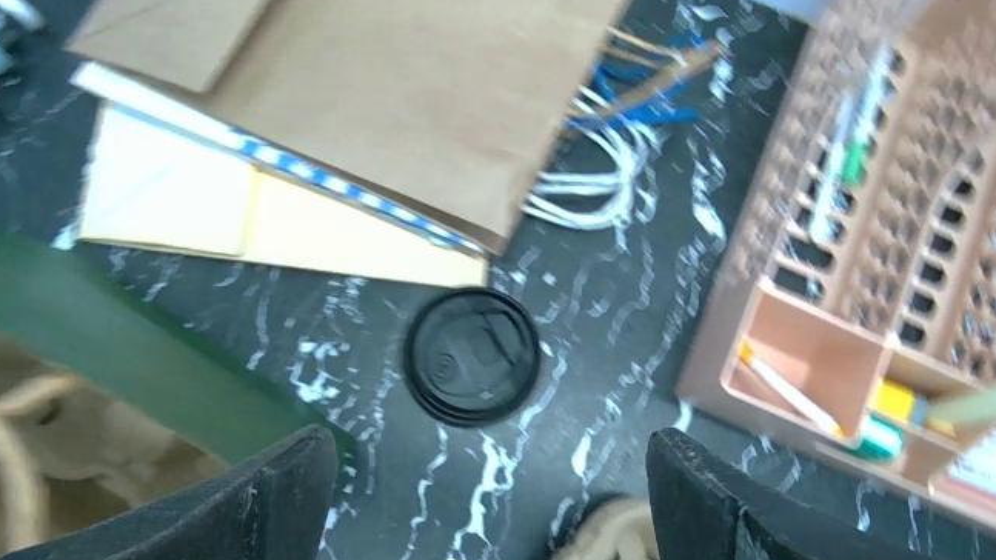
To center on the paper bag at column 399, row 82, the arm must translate left.
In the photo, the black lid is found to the left of the gripper.
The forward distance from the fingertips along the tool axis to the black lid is 0.195 m.
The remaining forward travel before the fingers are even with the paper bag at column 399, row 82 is 0.323 m.
